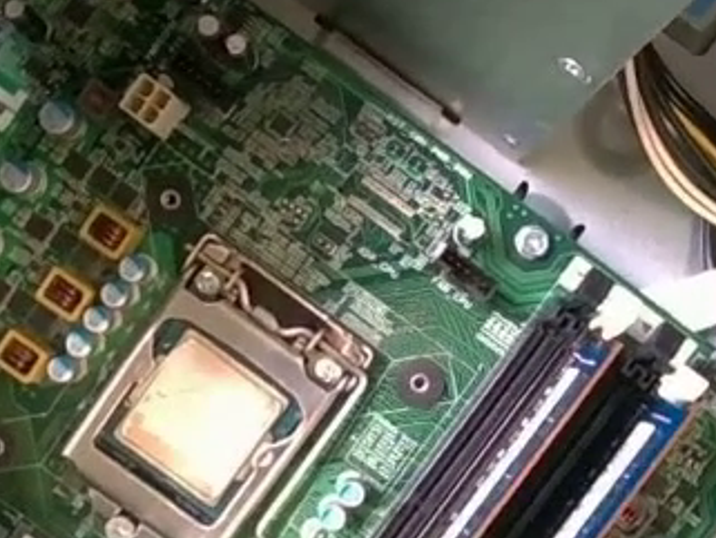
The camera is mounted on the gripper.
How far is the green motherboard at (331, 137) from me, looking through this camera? 21.7 centimetres
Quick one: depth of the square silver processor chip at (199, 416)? 20.9 centimetres
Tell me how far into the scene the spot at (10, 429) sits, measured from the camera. 21.4 centimetres
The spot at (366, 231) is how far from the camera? 21.6 centimetres
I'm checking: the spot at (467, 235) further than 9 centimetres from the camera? yes
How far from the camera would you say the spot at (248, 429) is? 20.9 centimetres
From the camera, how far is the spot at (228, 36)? 21.6 centimetres
